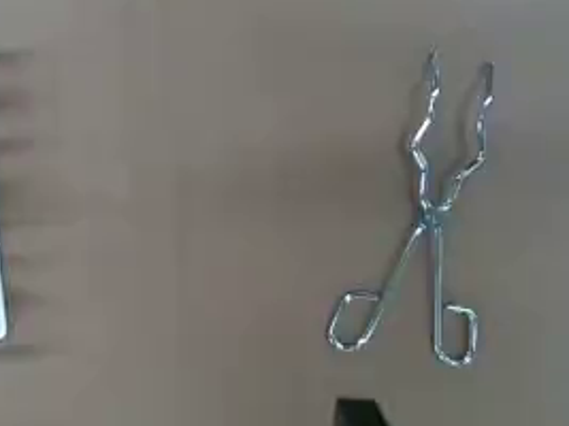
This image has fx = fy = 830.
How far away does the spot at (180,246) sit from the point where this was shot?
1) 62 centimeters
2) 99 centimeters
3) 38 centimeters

1) 62 centimeters

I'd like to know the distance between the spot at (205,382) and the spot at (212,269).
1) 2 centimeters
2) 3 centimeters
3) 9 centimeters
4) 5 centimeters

3) 9 centimeters

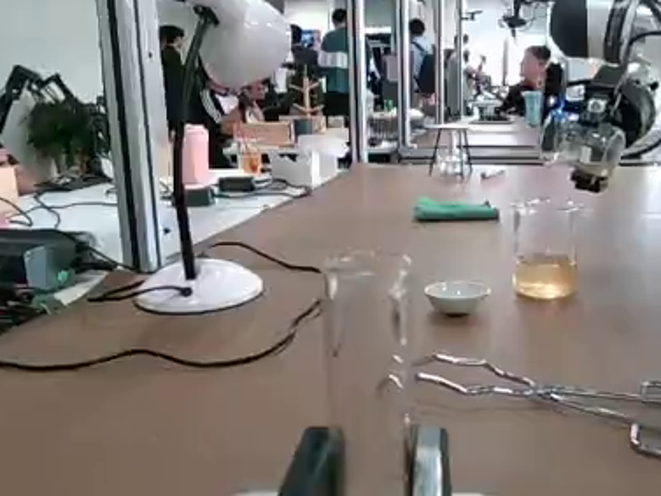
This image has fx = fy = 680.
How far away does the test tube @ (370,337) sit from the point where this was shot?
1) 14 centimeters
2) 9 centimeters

1) 14 centimeters

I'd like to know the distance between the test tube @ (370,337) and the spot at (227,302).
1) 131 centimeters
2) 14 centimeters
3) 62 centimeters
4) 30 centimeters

3) 62 centimeters

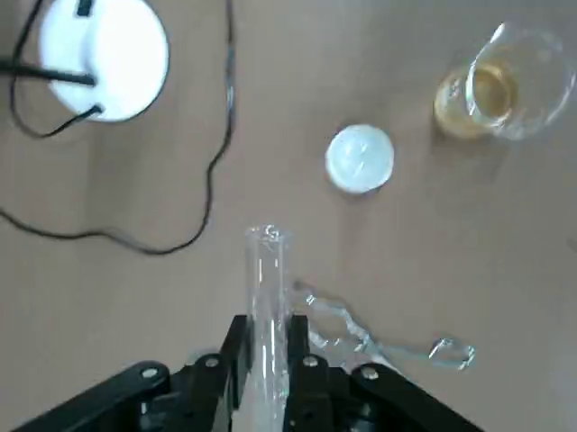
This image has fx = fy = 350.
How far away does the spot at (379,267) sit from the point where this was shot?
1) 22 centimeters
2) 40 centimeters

2) 40 centimeters

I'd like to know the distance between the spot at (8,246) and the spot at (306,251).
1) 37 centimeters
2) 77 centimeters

1) 37 centimeters

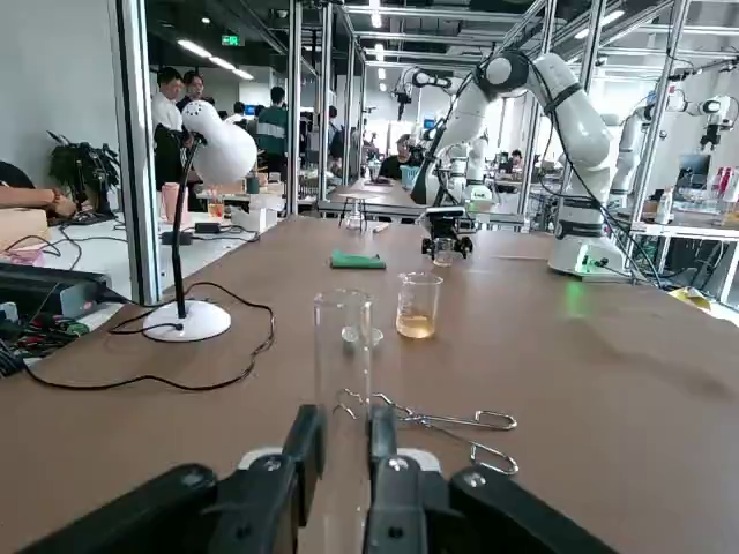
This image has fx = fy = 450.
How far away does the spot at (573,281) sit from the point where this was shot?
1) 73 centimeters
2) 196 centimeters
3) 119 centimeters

3) 119 centimeters

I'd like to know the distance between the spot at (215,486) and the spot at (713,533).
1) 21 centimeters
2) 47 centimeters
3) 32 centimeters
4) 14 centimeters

2) 47 centimeters

